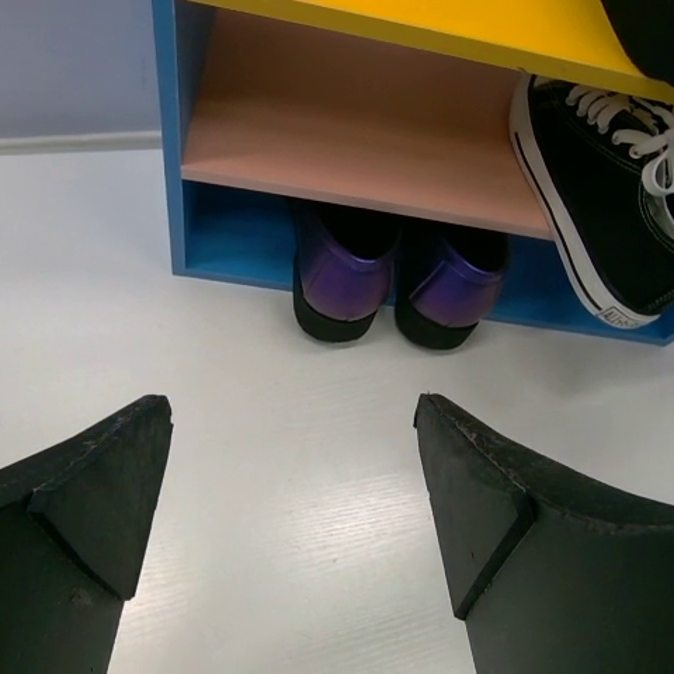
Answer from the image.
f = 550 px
Q1. How far is the purple shoe at (346, 245) from the end effector fingertips?
A1. 28.2 cm

Q2. In a straight line, how far is the sneaker at (601, 155) from the fingertips?
A2. 34.1 cm

Q3. How far is it from the fingertips to the yellow board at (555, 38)?
A3. 27.1 cm

Q4. how far till the fingertips are even with the white shoelace at (664, 174)
A4. 22.0 cm

Q5. how much do we shift the wrist sideways to center the fingers on the white shoelace at (664, 174)
A5. 23.0 cm to the right

